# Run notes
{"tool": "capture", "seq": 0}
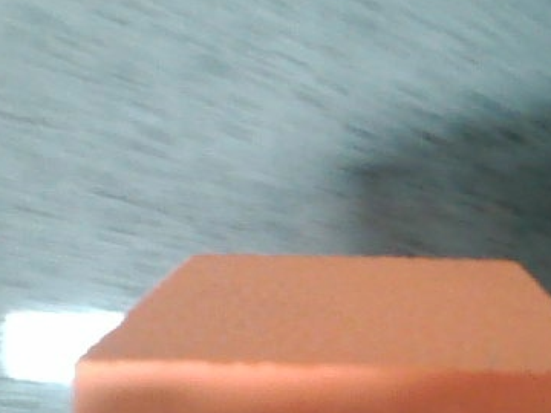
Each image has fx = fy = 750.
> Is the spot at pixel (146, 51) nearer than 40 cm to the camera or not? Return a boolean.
True
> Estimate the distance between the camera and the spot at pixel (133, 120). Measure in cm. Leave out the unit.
18.7
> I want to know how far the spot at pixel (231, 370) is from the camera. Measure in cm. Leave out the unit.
7.8
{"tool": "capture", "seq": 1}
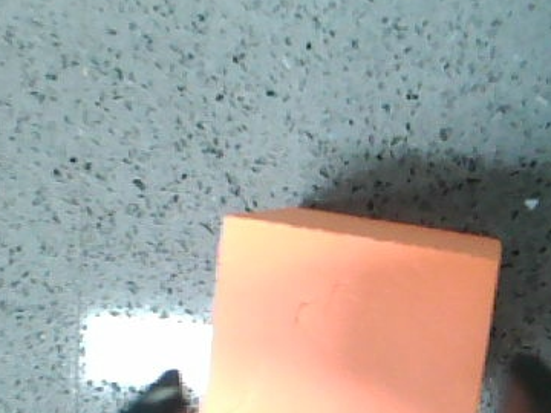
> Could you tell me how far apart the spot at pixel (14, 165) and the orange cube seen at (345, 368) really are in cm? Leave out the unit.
13.8
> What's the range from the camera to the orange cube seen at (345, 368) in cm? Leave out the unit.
15.6
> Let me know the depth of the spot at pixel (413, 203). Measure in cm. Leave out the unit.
21.0
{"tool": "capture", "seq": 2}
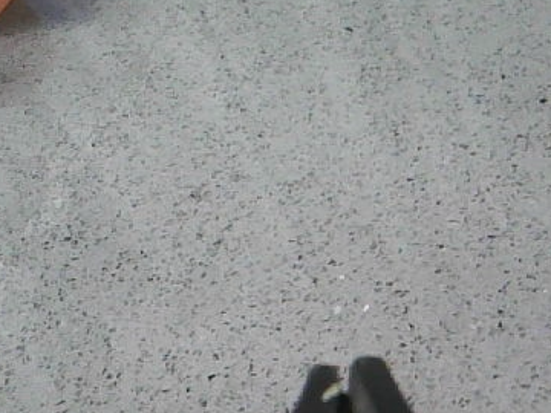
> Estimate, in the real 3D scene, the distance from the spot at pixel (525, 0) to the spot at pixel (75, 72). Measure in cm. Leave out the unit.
26.6
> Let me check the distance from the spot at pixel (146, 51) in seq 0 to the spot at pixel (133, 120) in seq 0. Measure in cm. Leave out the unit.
1.7
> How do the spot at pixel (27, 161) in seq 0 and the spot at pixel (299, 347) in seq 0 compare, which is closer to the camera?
spot at pixel (299, 347) in seq 0
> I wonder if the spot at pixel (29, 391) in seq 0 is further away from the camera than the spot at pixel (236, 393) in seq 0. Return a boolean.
True
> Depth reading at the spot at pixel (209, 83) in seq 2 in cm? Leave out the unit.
42.4
